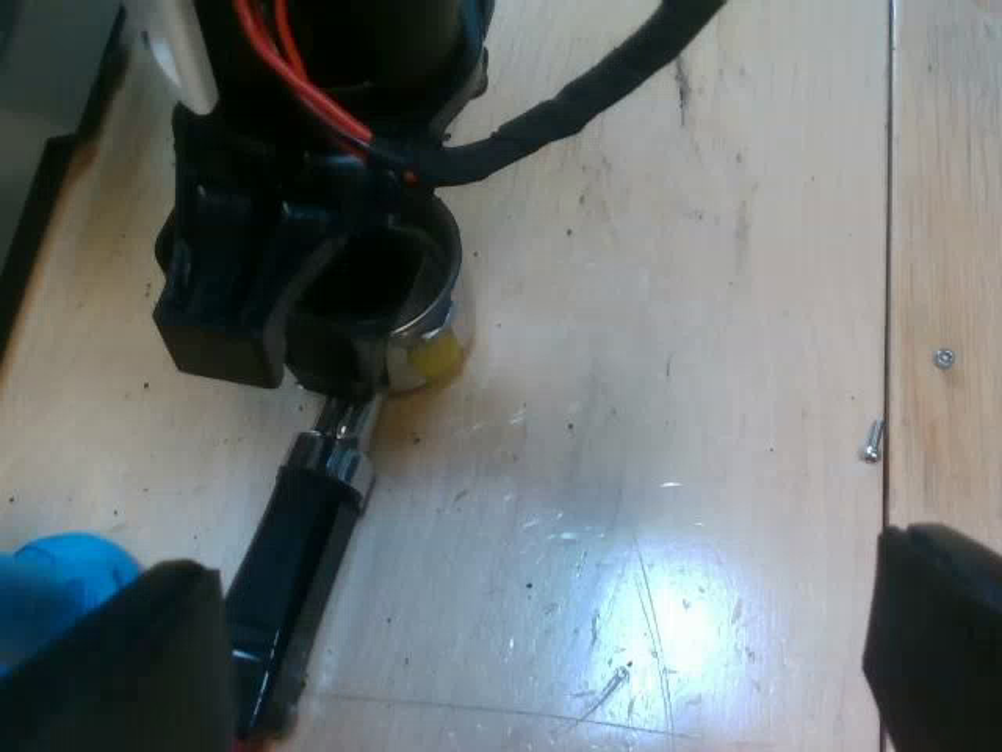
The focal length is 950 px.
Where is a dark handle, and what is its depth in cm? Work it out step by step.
Location: (279, 591)
Edges: (231, 589), (320, 618)
Apparent size = √((320 - 231)² + (618 - 589)²) = 94 px
Real size ≈ 2.7 cm
Distance from the camera = focal length × real size / apparent size = 950 × 2.7 / 94 = 27.3 cm
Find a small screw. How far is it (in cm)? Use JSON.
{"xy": [944, 359], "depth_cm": 29.3}
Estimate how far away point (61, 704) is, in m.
0.083
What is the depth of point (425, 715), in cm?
26.8
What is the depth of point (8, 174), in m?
0.302
